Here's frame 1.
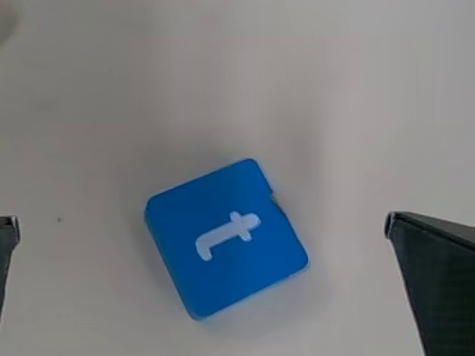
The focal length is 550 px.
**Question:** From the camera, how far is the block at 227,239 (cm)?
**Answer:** 14.4 centimeters

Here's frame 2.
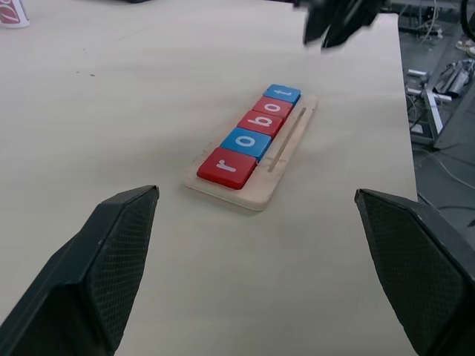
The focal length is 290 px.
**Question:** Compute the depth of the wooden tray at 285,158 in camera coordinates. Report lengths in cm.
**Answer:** 22.1 centimeters

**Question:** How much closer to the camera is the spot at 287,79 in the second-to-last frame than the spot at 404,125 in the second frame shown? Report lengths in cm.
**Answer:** 9.6 centimeters

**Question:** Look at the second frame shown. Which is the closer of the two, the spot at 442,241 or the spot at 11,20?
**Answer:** The spot at 442,241

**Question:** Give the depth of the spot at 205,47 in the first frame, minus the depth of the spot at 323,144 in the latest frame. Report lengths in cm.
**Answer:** -6.0 centimeters

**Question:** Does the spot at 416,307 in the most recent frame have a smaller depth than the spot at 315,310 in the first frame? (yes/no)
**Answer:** Yes

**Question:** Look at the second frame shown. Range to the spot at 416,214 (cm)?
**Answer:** 7.2 centimeters

